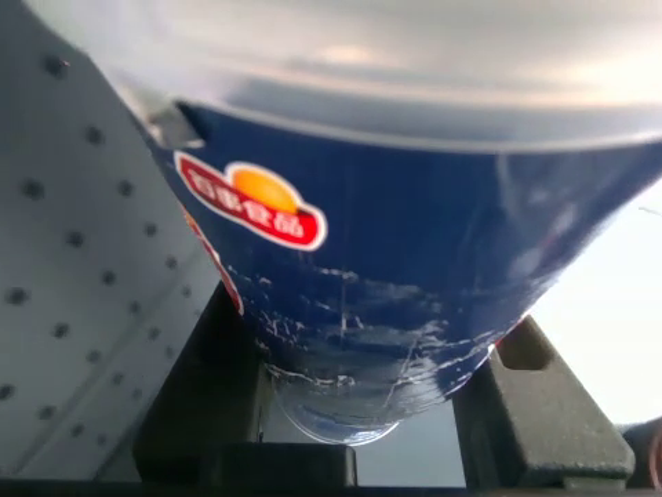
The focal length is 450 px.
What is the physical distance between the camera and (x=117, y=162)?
16.2cm

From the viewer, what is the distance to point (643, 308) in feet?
0.869

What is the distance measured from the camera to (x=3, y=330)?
14.5 centimetres

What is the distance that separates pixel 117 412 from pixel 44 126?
0.487ft

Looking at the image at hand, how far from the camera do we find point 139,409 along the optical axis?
237 millimetres

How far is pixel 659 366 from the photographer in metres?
0.244

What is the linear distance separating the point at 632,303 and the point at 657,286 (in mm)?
22

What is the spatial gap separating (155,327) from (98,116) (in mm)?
112

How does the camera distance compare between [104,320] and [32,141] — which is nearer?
[32,141]

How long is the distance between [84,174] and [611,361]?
268 millimetres

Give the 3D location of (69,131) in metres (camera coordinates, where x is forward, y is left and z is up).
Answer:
(0.140, 0.082, 0.037)

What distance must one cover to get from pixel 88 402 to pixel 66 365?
31 millimetres

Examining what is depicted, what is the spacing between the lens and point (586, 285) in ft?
0.897

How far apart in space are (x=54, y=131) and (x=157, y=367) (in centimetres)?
14.3

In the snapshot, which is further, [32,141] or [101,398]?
[101,398]

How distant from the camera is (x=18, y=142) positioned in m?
0.126

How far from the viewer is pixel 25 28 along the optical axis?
11.6 centimetres

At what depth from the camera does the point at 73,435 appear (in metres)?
0.198

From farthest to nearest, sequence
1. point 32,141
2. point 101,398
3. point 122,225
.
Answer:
point 101,398 > point 122,225 > point 32,141

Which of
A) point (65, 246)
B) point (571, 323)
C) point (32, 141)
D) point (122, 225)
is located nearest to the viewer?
point (32, 141)

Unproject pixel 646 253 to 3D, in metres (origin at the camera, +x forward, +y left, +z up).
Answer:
(0.287, -0.198, -0.003)

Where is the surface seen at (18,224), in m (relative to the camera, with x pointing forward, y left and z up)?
(0.136, 0.096, 0.007)

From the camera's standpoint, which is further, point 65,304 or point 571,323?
point 571,323
